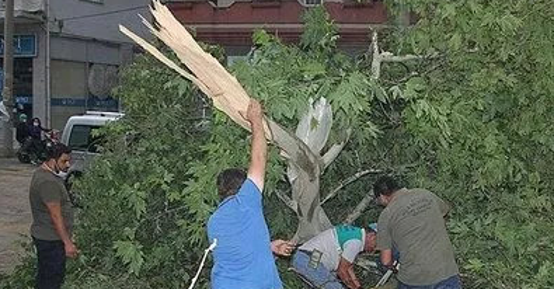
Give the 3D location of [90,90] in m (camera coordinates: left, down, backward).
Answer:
(6.93, -2.02, -27.09)

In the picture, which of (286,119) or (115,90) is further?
(115,90)

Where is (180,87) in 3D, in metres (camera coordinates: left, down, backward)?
(0.76, -0.45, -5.67)

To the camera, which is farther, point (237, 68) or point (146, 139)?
point (146, 139)

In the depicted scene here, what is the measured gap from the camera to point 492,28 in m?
5.67

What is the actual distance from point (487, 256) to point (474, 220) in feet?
1.00

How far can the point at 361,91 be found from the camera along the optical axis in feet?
16.4

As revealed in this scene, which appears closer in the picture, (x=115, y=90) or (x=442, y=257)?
(x=442, y=257)

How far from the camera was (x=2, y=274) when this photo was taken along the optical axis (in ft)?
24.8

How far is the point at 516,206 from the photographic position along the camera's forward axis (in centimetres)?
541

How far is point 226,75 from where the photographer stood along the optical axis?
445 centimetres

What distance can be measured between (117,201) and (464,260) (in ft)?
10.2

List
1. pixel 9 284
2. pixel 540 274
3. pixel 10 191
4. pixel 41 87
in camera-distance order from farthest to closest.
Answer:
pixel 41 87
pixel 10 191
pixel 9 284
pixel 540 274

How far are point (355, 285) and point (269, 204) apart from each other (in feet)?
3.78

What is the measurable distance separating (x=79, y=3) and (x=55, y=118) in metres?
4.41

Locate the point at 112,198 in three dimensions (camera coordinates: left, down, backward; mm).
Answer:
(1480, 488, -6594)

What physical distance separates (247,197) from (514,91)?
9.23 feet

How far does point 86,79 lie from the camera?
88.7 feet

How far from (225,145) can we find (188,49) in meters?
1.11

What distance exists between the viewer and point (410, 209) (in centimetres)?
489

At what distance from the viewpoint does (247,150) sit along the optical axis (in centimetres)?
512

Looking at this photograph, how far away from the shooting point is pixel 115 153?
690cm

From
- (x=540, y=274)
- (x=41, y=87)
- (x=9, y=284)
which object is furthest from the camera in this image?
(x=41, y=87)
